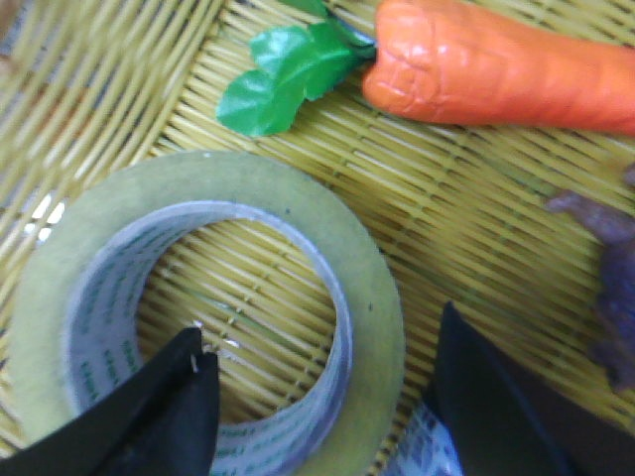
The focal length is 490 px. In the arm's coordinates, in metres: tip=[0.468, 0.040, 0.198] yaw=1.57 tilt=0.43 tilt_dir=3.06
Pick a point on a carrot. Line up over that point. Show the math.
Carrot: at (457, 63)
Going straight down, the gripper lands at: (319, 323)
Offset right in the image ≈ 0.045 m
Offset up in the image ≈ 0.084 m
Image right, in the arm's axes = (cos(yaw), sin(yaw)) = (cos(1.57), sin(1.57)) = (0.001, 1.000)
Image up, in the arm's axes = (-sin(yaw), cos(yaw)) = (-1.000, 0.001)
Move = offset right × image right + offset up × image up = 0.045 × (0.001, 1.000) + 0.084 × (-1.000, 0.001) = (-0.084, 0.045) m
Target = tip + move = (0.468, 0.040) + (-0.084, 0.045) = (0.384, 0.085) m
Length of the move = √((-0.084)² + 0.045²) = 0.095 m
Already lined up (within 0.02 m)? 0.095 ≥ 0.02, so no
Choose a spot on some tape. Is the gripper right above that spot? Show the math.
Tape: at (73, 351)
Going straight down, the gripper lands at: (319, 323)
Offset right in the image ≈ -0.071 m
Offset up in the image ≈ 0.000 m
Image right, in the arm's axes = (cos(yaw), sin(yaw)) = (cos(1.57), sin(1.57)) = (0.001, 1.000)
Image up, in the arm's axes = (-sin(yaw), cos(yaw)) = (-1.000, 0.001)
Move = offset right × image right + offset up × image up = -0.071 × (0.001, 1.000) + 0.000 × (-1.000, 0.001) = (0.000, -0.071) m
Target = tip + move = (0.468, 0.040) + (0.000, -0.071) = (0.468, -0.031) m
Length of the move = √(0.000² + (-0.071)²) = 0.071 m
Lined up (within 0.02 m)? 0.071 ≥ 0.02, so no
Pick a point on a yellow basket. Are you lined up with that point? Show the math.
Yellow basket: at (117, 83)
Going straight down, the gripper lands at: (319, 323)
Offset right in the image ≈ -0.069 m
Offset up in the image ≈ 0.089 m
Image right, in the arm's axes = (cos(yaw), sin(yaw)) = (cos(1.57), sin(1.57)) = (0.001, 1.000)
Image up, in the arm's axes = (-sin(yaw), cos(yaw)) = (-1.000, 0.001)
Move = offset right × image right + offset up × image up = -0.069 × (0.001, 1.000) + 0.089 × (-1.000, 0.001) = (-0.089, -0.069) m
Target = tip + move = (0.468, 0.040) + (-0.089, -0.069) = (0.379, -0.029) m
Length of the move = √((-0.089)² + (-0.069)²) = 0.113 m
Lined up (within 0.02 m)? 0.113 ≥ 0.02, so no
